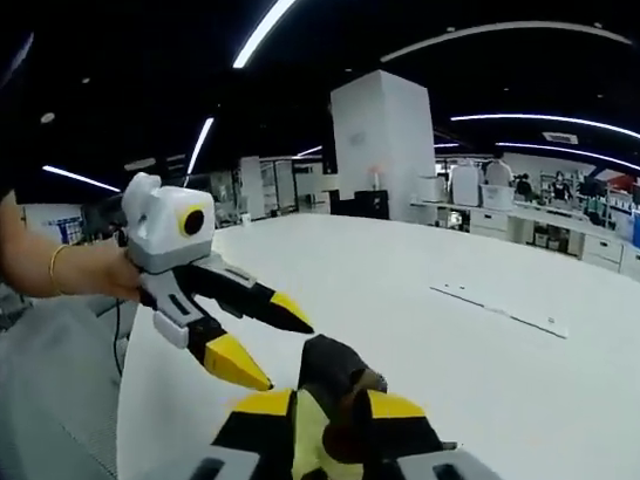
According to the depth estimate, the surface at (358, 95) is 2.72 m from the camera.
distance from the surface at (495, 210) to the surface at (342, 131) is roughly 2.10 m
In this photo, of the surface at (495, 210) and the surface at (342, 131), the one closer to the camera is the surface at (495, 210).
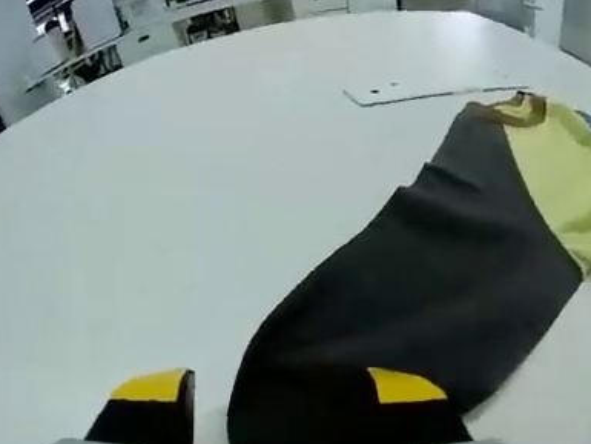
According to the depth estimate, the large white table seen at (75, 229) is 0.24 m from the camera.
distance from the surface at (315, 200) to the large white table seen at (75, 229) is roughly 0.21 m
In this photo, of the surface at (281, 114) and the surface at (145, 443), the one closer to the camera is the surface at (145, 443).
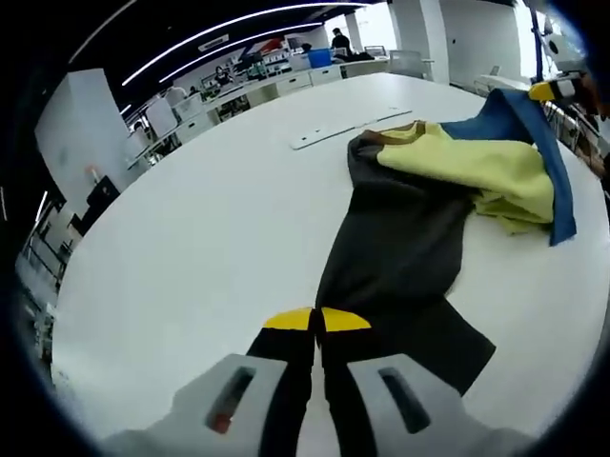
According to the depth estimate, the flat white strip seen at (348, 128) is 0.35 m from the camera.
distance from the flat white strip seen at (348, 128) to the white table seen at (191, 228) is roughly 0.32 m
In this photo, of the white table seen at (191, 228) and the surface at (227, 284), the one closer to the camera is the surface at (227, 284).
